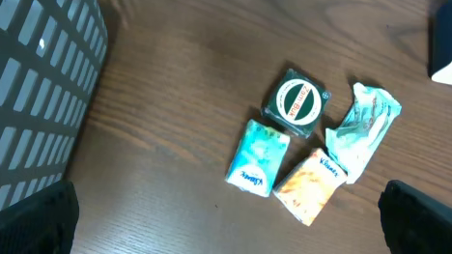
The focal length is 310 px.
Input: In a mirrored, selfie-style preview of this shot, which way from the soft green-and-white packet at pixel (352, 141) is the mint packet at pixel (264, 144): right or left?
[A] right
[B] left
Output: [A] right
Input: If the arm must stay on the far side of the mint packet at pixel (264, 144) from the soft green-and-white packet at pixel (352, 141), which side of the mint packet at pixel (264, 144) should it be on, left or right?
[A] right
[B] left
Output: [B] left
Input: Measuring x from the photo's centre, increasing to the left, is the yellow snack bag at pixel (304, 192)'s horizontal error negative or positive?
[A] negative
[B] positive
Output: [A] negative
